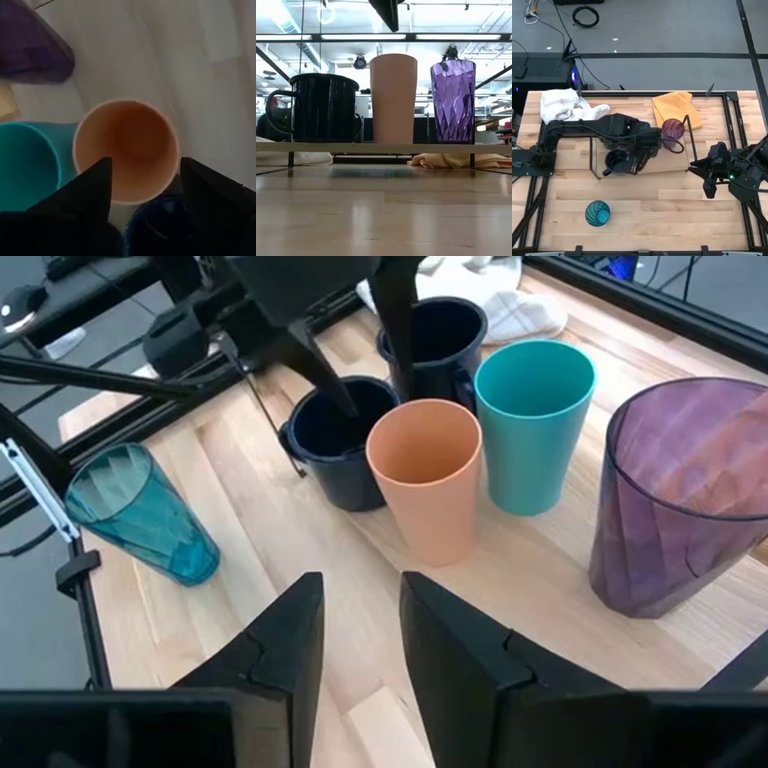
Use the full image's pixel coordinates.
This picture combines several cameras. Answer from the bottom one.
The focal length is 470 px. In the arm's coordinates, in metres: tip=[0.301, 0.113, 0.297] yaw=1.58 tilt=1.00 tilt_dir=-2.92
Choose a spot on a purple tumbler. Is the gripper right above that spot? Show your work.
Purple tumbler: pixel (684, 494)
Spot straight below the gripper: (463, 761)
Gap right in the image: about 0.164 m
Gap up in the image: about 0.128 m
Image right, in the arm's axes = (cos(yaw), sin(yaw)) = (cos(1.58), sin(1.58)) = (-0.009, 1.000)
Image up, in the arm's axes = (-sin(yaw), cos(yaw)) = (-1.000, -0.009)
Move = gap right * image right + gap up * image up = 0.164 * (-0.009, 1.000) + 0.128 * (-1.000, -0.009) = (-0.129, 0.163) m
New position = tip + move = (0.301, 0.113) + (-0.129, 0.163) = (0.172, 0.276) m
Length of the move = sqrt((-0.129)^2 + 0.163^2) = 0.208 m
Lined up (within 0.02 m)? 0.208 >= 0.02, so no
